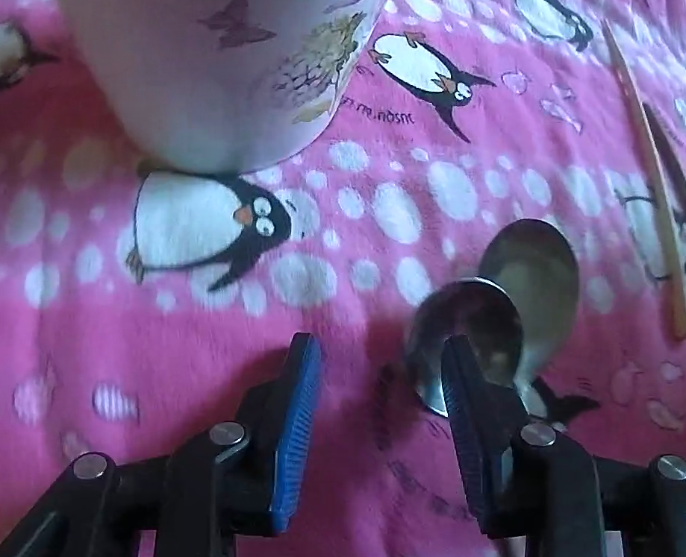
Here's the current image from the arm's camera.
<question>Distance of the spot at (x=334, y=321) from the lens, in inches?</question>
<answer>5.2 in</answer>
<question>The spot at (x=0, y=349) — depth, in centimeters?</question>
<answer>10.9 cm</answer>
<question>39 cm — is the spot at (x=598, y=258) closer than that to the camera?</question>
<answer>Yes</answer>
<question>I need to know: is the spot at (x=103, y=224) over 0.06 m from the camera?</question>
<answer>Yes</answer>
